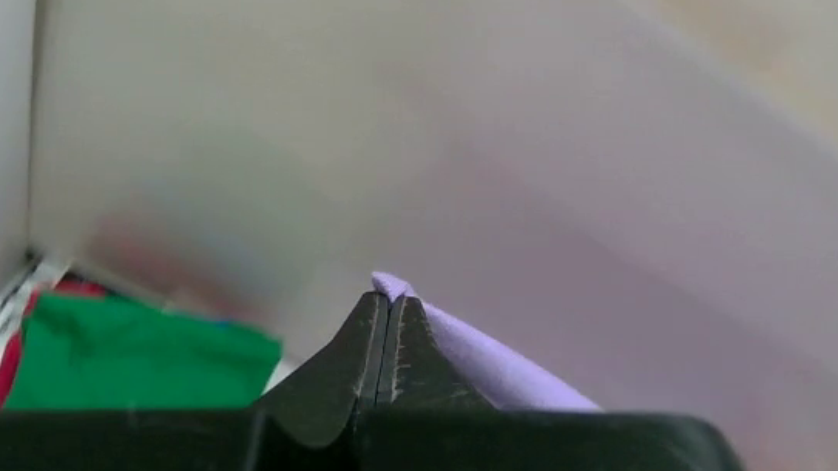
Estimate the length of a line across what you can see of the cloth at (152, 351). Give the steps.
Real size ≈ 22.6 cm
Edge pixels: (23, 351), (280, 351)
Size in pixels = 280 − 23 = 257 px
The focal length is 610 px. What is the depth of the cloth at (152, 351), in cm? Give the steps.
Depth = focal length × real size ÷ size in pixels = 610 × 22.6 ÷ 257 = 53.6 cm
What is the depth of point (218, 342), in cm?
59.1
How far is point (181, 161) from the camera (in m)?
0.555
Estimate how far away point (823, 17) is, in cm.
40.7
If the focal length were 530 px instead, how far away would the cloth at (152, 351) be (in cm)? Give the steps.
Depth = focal length × real size ÷ size in pixels = 530 × 22.6 ÷ 257 = 46.6 cm
